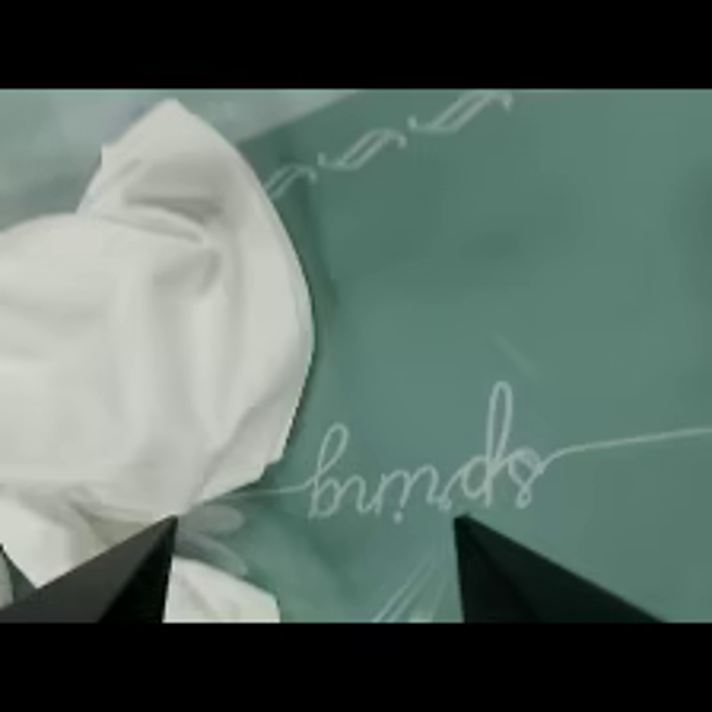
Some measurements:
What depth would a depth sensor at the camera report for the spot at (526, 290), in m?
0.242
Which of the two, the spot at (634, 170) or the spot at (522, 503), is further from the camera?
spot at (522, 503)
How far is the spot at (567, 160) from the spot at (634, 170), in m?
0.020
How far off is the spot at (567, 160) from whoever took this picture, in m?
0.228
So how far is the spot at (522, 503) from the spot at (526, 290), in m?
0.076
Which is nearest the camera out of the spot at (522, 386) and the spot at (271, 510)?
spot at (522, 386)
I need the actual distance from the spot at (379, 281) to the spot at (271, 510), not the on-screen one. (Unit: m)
0.113
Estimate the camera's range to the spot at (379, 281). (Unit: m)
0.265
